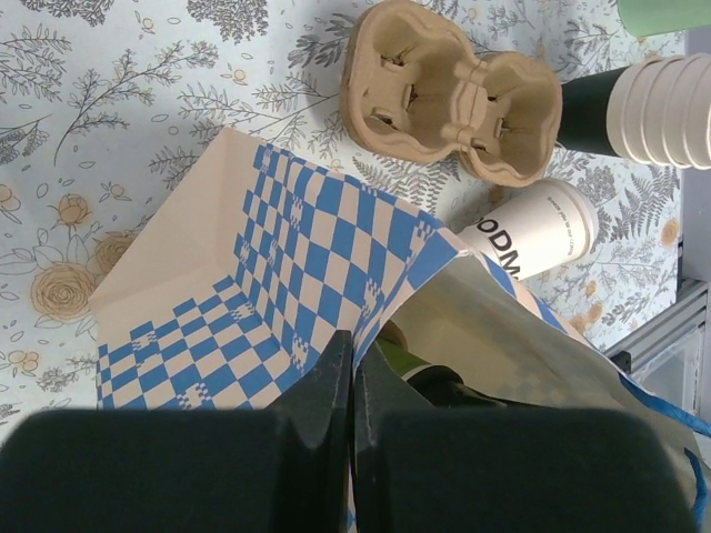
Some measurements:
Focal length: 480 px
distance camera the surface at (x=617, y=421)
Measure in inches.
It's about 1.3 inches away.
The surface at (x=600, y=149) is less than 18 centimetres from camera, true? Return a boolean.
False
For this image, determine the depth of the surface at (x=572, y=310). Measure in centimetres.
Approximately 59.9 centimetres.
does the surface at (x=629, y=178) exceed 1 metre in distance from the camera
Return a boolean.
False
